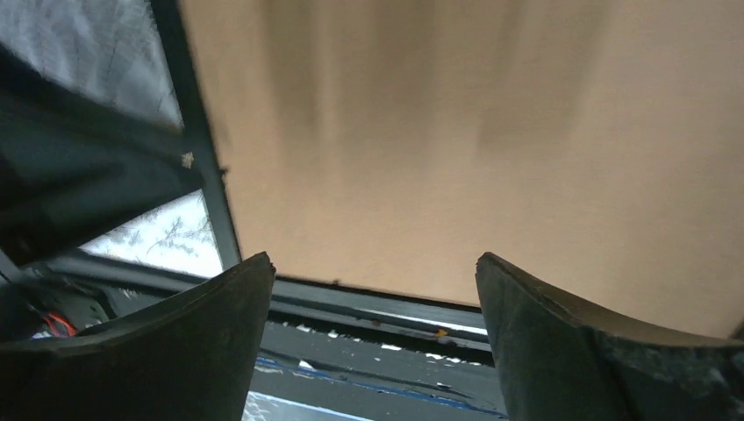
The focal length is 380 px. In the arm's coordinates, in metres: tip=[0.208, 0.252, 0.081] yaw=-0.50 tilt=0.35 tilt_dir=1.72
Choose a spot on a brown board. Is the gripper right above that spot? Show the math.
Brown board: at (445, 129)
Where the gripper would land: (404, 170)
Gap right in the picture ~ 0.020 m
Gap up in the picture ~ 0.027 m
Picture right, in the arm's axes = (cos(yaw), sin(yaw)) = (cos(-0.50), sin(-0.50)) = (0.878, -0.479)
Picture up, in the arm's axes = (-sin(yaw), cos(yaw)) = (0.479, 0.878)
Move = gap right * picture right + gap up * picture up = 0.020 * (0.878, -0.479) + 0.027 * (0.479, 0.878) = (0.030, 0.014) m
New position = tip + move = (0.208, 0.252) + (0.030, 0.014) = (0.238, 0.266) m
Length of the move = sqrt(0.030**2 + 0.014**2) = 0.033 m
Lined up (within 0.02 m)? 0.033 >= 0.02, so no
